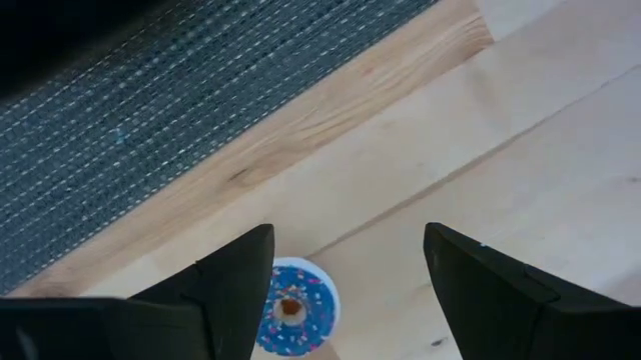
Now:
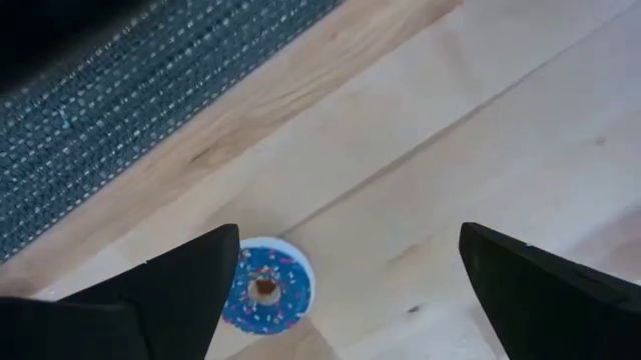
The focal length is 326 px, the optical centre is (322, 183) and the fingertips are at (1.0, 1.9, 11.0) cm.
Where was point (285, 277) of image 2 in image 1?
[312, 298]
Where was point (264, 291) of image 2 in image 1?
[289, 312]
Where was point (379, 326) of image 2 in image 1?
[400, 357]
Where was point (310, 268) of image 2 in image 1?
[336, 291]
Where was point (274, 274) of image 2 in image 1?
[301, 294]
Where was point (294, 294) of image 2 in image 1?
[319, 316]
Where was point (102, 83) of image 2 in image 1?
[156, 105]
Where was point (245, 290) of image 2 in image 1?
[271, 309]
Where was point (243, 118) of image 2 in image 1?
[281, 142]
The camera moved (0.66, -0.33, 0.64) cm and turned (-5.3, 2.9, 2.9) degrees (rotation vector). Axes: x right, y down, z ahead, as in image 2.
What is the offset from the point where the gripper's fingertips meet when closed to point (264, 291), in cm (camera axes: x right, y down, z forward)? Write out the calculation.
In image 1: (289, 312)
Lens distortion: small
Without the rotation = (289, 312) rotated by (5.3, -2.9, -2.9) degrees = (279, 281)
Parallax in x = 279 − 264 = 15 px
Pixels from centre = 279 − 322 = -43 px
Depth = (focal length × move right − pixels from centre × move ahead) / parallax = (326 × 0.66 − (-43) × 0.64) / 15 = (215.16 − (-27.52)) / 15 = 242.68 / 15 = 16.2 cm
Right of the camera = (x − centre x) × depth / focal length = (264 − 322) × 16.2 / 326 = -2.9 cm
Down from the camera = (y − centre y) × depth / focal length = (291 − 183) × 16.2 / 326 = 5.4 cm
Offset = (right, down, depth) − fingertips = (-2.9, 5.4, 16.2) − (1.0, 1.9, 11.0) = (-3.9, 3.5, 5.2) cm
Between the fingers? no
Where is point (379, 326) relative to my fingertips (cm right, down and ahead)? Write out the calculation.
In image 1: (400, 357)
Lens distortion: small
Without the rotation = (400, 357) rotated by (5.3, -2.9, -2.9) degrees = (387, 315)
Parallax in y = 315 − 326 = -11 px
Pixels from centre = 315 − 183 = 132 px
Depth = (focal length × move down − pixels from centre × move ahead) / parallax = (326 × (-0.33) − 132 × 0.64) / (-11) = (-107.58 − 84.48) / (-11) = -192.06 / (-11) = 17.5 cm
Right of the camera = (x − centre x) × depth / focal length = (379 − 322) × 17.5 / 326 = 3.1 cm
Down from the camera = (y − centre y) × depth / focal length = (326 − 183) × 17.5 / 326 = 7.7 cm
Offset = (right, down, depth) − fingertips = (3.1, 7.7, 17.5) − (1.0, 1.9, 11.0) = (2.1, 5.8, 6.5) cm
Between the fingers? no
